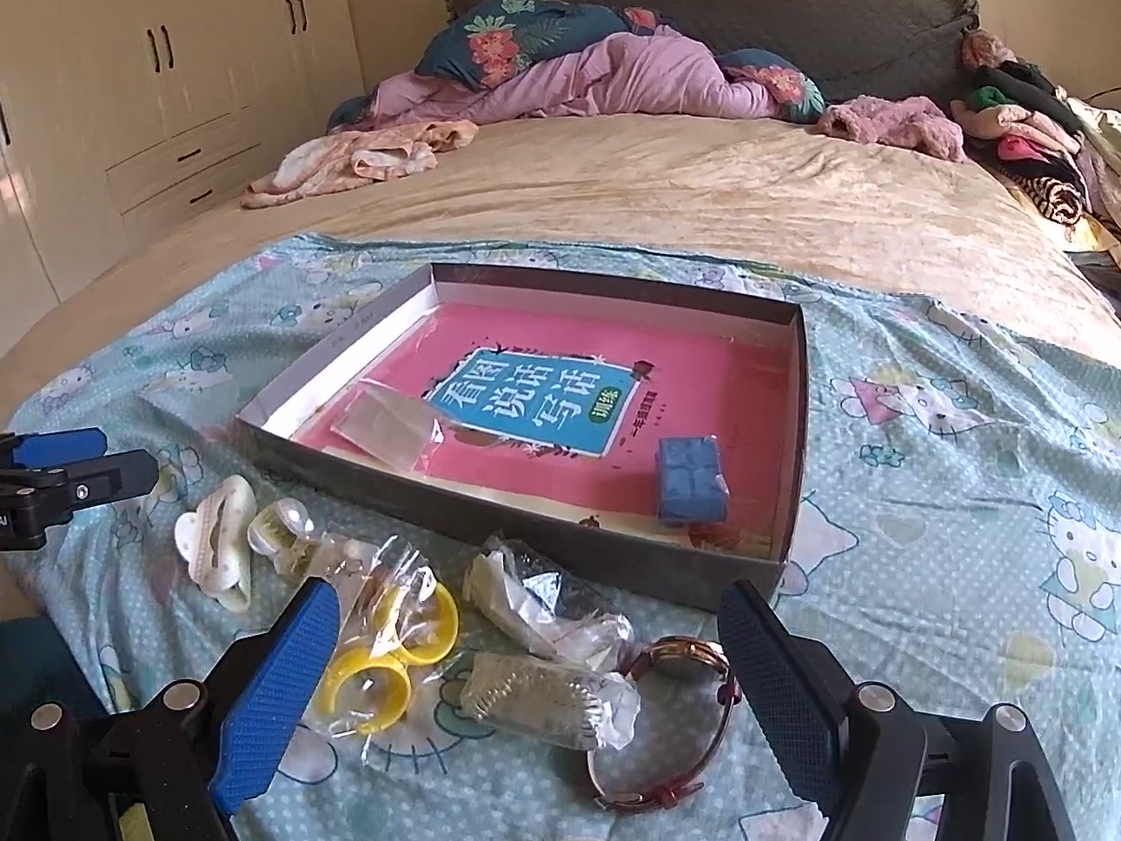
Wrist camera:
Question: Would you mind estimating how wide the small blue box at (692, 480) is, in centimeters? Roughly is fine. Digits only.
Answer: 3

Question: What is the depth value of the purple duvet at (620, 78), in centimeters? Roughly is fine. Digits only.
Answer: 120

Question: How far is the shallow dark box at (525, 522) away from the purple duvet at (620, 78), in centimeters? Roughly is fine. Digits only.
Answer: 145

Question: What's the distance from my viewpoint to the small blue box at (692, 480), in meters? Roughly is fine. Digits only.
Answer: 0.23

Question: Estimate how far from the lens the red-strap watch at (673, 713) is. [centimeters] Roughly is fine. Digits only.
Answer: 19

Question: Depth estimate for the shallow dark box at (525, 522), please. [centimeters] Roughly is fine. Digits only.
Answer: 22

